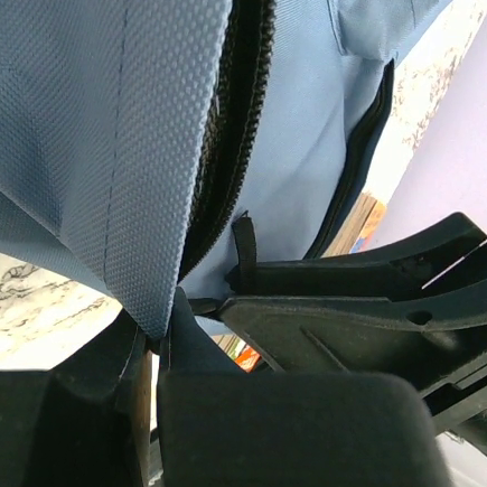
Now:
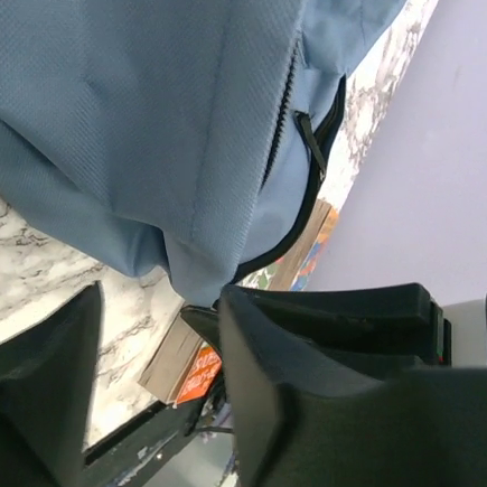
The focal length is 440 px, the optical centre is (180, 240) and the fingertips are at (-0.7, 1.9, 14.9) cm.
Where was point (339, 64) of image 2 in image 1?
[383, 49]
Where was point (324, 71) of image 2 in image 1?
[364, 57]
